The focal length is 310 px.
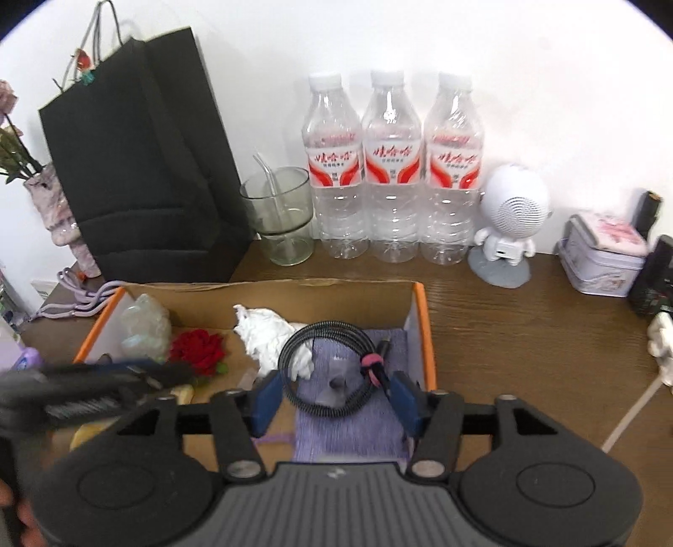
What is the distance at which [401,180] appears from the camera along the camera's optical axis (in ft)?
0.966

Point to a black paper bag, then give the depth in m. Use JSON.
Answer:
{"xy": [142, 155], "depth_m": 0.252}

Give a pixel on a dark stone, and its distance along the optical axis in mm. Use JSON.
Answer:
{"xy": [336, 381], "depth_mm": 263}

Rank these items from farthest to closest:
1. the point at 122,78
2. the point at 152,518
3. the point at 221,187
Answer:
the point at 221,187
the point at 122,78
the point at 152,518

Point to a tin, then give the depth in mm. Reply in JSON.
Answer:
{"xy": [604, 252], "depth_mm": 264}

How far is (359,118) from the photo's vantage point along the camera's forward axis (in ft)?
0.940

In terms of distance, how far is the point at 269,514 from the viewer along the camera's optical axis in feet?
0.143

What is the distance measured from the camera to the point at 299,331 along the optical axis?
0.285 meters

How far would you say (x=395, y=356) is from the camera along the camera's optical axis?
274 millimetres

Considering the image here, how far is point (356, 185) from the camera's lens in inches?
12.35

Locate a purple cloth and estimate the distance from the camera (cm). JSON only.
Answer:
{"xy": [348, 428], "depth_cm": 23.5}

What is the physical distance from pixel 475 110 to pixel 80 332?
1.936 ft

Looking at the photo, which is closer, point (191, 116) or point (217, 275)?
point (191, 116)

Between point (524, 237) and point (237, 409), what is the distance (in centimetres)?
33.3

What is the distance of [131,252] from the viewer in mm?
365

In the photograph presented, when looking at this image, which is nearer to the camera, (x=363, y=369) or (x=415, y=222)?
(x=363, y=369)

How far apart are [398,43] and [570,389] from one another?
1.242 feet

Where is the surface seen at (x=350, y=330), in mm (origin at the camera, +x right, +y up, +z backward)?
(11, -26, -284)

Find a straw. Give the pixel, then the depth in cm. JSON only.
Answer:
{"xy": [279, 214], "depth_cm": 33.5}

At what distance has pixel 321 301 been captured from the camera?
0.928 feet

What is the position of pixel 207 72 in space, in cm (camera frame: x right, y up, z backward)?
(-15.6, 27.4, -27.3)

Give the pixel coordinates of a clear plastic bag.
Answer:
[145,326]

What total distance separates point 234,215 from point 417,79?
0.914 feet
